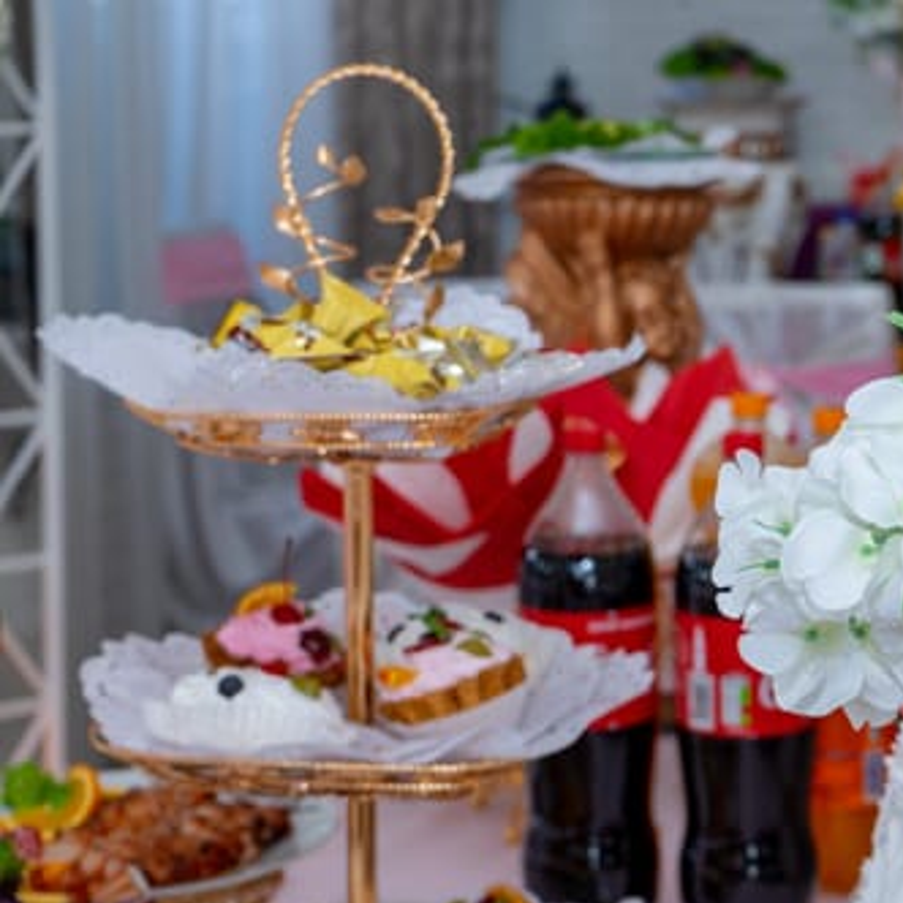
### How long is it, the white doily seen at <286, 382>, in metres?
0.31

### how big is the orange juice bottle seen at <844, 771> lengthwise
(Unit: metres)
0.30

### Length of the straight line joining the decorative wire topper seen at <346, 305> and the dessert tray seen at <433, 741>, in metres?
0.24

